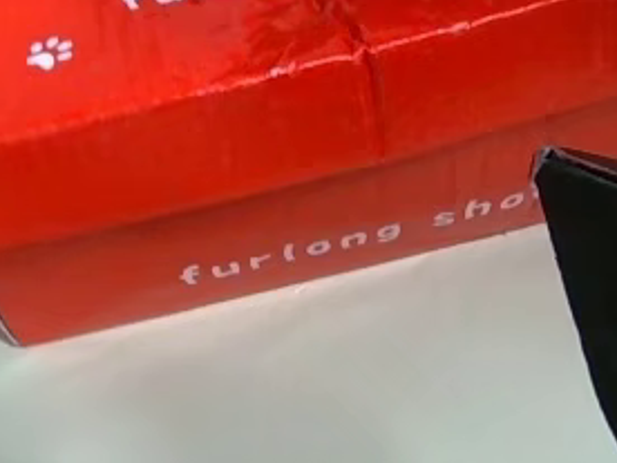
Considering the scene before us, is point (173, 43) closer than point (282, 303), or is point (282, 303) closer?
point (173, 43)

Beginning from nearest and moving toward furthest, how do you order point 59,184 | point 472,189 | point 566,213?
point 566,213
point 59,184
point 472,189

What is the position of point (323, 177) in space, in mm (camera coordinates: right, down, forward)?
(3, -12, 194)

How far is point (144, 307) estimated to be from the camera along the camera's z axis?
0.217 metres

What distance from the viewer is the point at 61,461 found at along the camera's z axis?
20.1 centimetres

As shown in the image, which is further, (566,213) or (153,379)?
(153,379)

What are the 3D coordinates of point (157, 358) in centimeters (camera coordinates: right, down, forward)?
(-3.7, 3.1, 21.6)

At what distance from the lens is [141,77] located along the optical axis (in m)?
0.168

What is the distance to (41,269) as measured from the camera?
19.5cm

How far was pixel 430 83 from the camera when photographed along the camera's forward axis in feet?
0.584

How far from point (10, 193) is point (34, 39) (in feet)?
0.113

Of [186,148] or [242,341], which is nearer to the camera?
[186,148]

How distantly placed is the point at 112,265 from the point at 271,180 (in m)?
0.044

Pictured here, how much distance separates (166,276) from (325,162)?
0.051 meters

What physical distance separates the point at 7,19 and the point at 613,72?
0.129 m

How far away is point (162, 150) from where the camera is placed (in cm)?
17.1

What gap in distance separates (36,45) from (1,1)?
2.1cm

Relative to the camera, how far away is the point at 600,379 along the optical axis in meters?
0.099

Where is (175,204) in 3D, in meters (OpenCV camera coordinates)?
(-0.028, -0.006, 0.182)

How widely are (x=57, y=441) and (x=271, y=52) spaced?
4.09 inches

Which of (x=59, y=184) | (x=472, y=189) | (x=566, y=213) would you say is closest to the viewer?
(x=566, y=213)

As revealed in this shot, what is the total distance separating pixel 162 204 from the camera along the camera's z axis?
0.181 m

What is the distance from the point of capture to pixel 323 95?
173 millimetres
